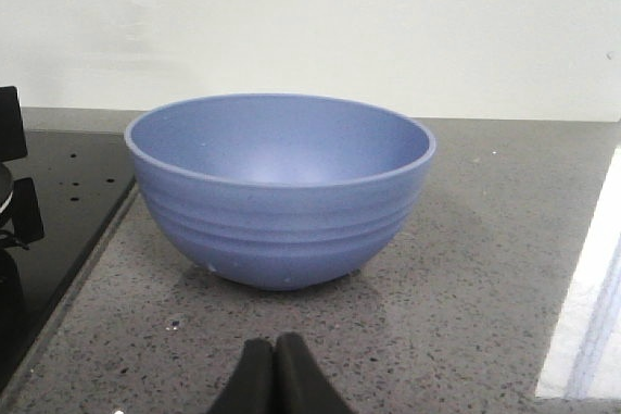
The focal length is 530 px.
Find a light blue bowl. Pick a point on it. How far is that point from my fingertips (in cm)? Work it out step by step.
Where the fingertips would meet: pixel (280, 375), depth ≈ 11.7 cm
Light blue bowl: pixel (279, 190), depth ≈ 19.7 cm
Forward = object depth - fingertip depth = 19.7 - 11.7 = 8.0 cm
Right of the fingertips ≈ 0.0 cm
Down from the fingertips ≈ -4.7 cm
Total distance = sqrt(forward^2 + right^2 + down^2) = sqrt(8.0^2 + 0.0^2 + (-4.7)^2) = 9.3 cm
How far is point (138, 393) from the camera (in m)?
0.201
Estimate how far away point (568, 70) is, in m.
0.574
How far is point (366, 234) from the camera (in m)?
0.220
